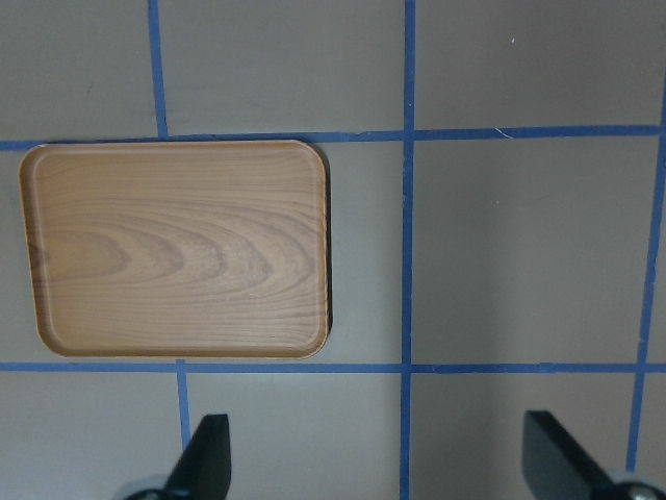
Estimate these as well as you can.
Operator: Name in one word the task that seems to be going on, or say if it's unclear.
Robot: Unclear
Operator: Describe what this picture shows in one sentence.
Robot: An empty wood-grain tray lies on a grey surface marked with a grid of blue lines, with two dark gripper fingers at the bottom edge.
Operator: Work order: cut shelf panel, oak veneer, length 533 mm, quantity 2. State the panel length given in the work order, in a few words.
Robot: 533 mm
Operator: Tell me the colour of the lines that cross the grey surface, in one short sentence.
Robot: The lines are blue.
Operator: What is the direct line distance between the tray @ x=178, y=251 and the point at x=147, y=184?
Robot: 0.074 m
